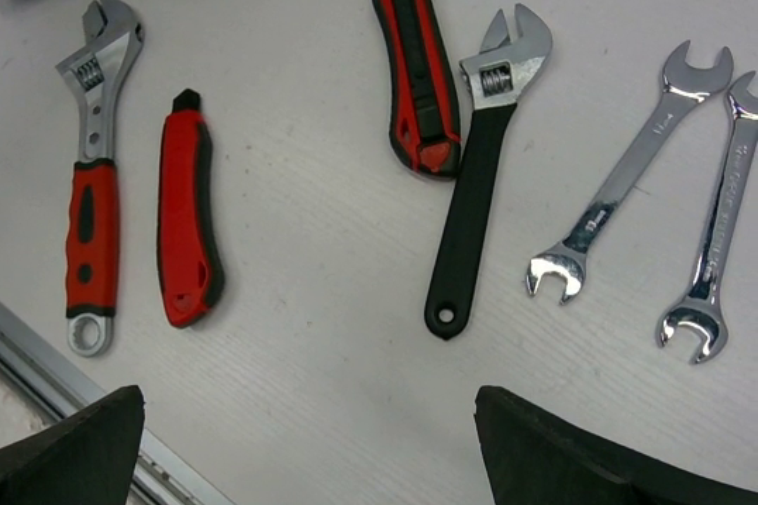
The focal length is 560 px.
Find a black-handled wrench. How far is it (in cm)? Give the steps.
Pixel: (506, 67)
Edge pixels: (425, 318), (521, 4)
Size in the image = √((521 - 425)² + (318 - 4)²) = 328 px
Physical size ≈ 18.5 cm
Depth = focal length × physical size / size in the image = 560 × 18.5 / 328 = 31.6 cm
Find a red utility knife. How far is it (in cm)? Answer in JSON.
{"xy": [189, 267], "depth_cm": 33.5}
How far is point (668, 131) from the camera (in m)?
0.285
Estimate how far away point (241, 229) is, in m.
0.350
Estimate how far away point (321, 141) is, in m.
0.342
